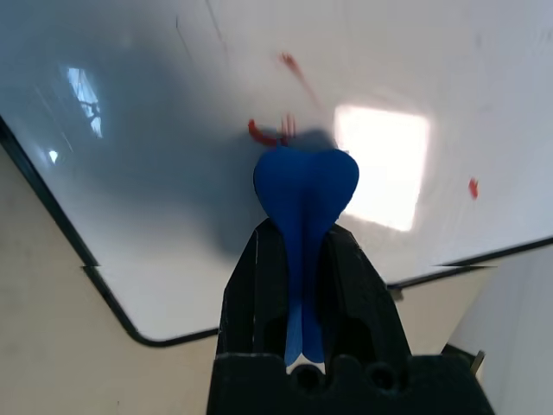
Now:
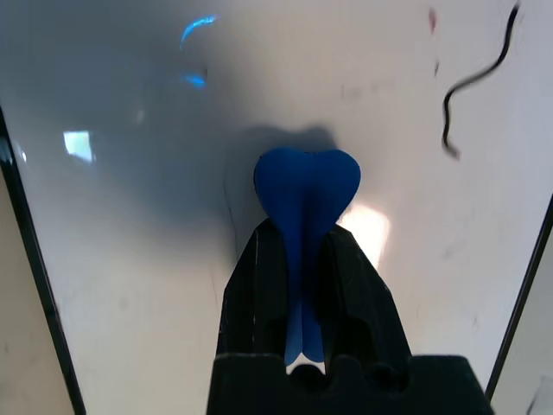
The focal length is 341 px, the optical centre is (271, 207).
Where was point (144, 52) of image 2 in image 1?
out of view
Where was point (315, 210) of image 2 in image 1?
moved
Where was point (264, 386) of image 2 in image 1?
on the gripper
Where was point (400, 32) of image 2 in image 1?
out of view
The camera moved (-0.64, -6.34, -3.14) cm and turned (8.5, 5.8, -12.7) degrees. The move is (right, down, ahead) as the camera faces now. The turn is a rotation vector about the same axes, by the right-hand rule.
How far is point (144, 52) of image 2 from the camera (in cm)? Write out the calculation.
Match in image 1: out of view, so can't triangulate
Estimated depth ≈ 9.9 cm
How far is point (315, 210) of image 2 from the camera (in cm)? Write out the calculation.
Match in image 1: it moved, so can't triangulate
Estimated depth ≈ 10.7 cm
